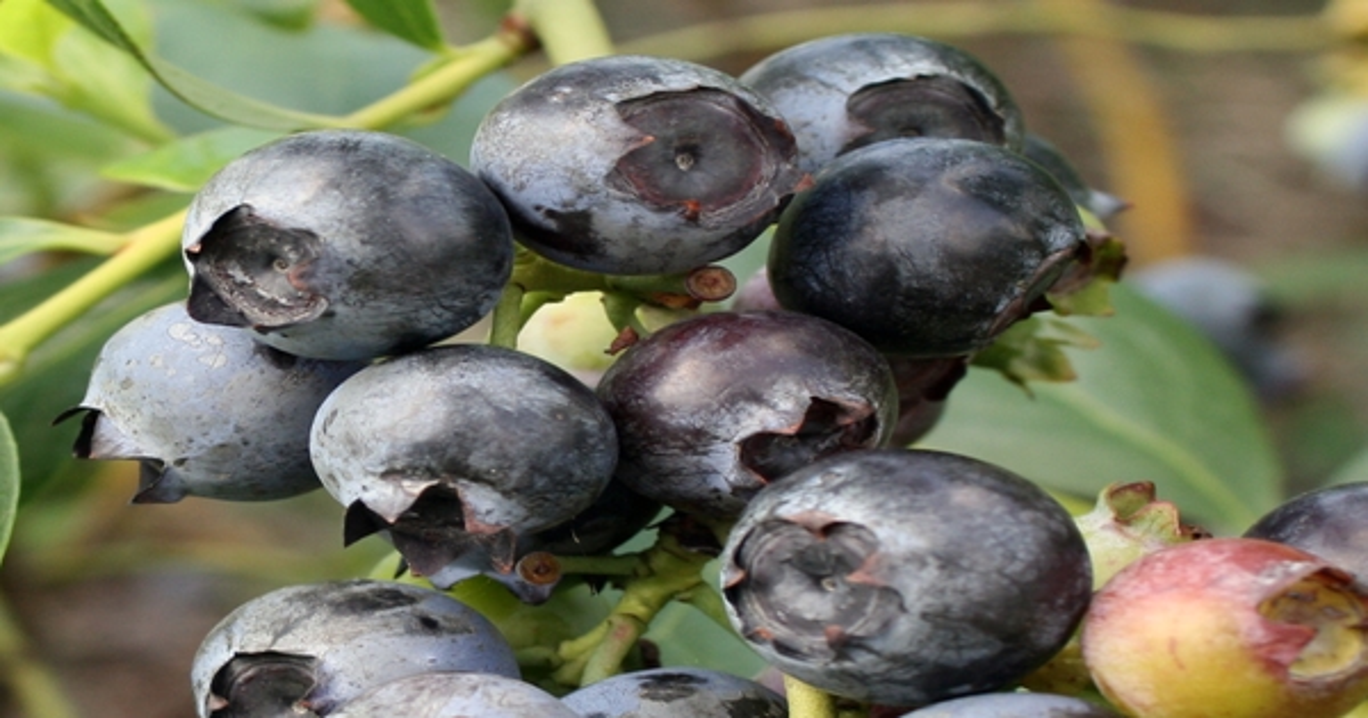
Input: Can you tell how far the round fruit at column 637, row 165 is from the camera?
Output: 11.5 cm
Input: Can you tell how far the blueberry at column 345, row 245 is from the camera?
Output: 11.1 cm
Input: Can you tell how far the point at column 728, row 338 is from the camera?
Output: 11.3 cm
